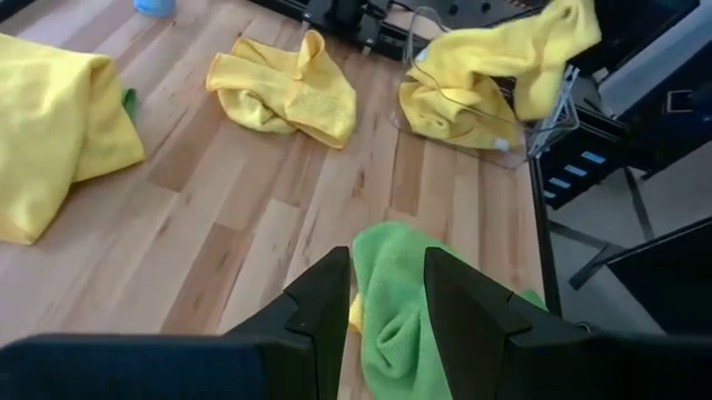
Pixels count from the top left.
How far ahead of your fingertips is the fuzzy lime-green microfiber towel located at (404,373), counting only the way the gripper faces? About 148mm.
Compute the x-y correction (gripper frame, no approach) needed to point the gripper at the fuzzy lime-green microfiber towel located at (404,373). Move the gripper 30mm right and 193mm down.
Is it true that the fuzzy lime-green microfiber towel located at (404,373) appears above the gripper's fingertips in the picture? No.
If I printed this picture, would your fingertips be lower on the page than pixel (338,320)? No.
